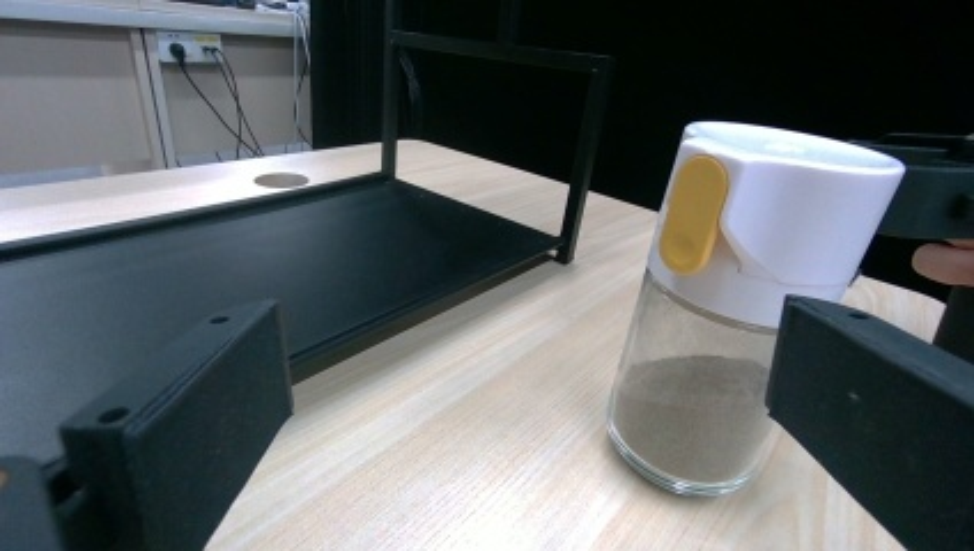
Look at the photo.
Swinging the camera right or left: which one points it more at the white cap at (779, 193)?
right

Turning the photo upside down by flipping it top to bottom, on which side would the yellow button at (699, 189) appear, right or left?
right

